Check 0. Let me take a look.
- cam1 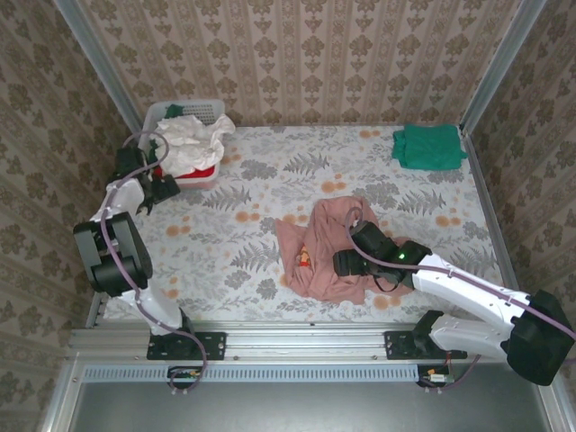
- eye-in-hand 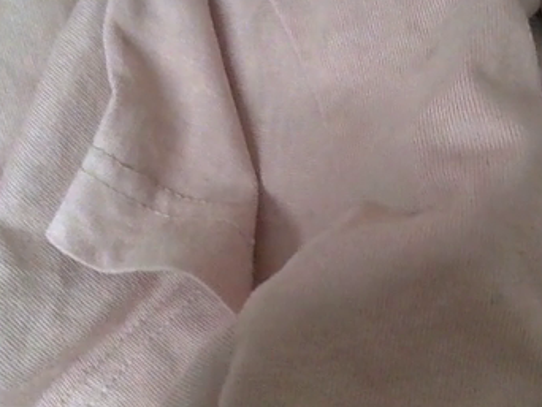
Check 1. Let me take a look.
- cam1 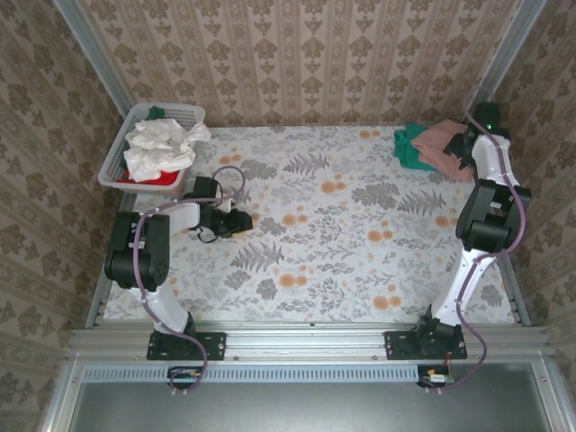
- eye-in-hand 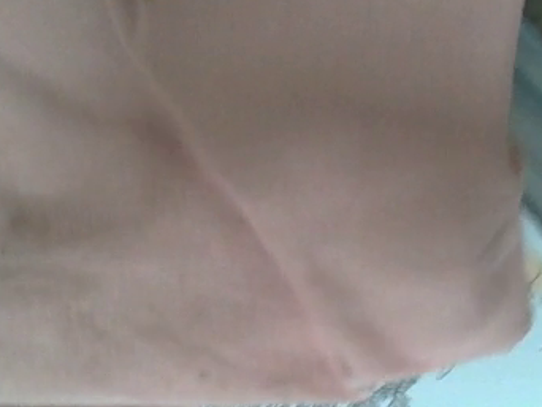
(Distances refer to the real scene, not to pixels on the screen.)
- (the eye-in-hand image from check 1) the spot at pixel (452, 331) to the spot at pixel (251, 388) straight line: 5 cm
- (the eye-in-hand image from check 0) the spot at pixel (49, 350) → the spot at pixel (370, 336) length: 8 cm
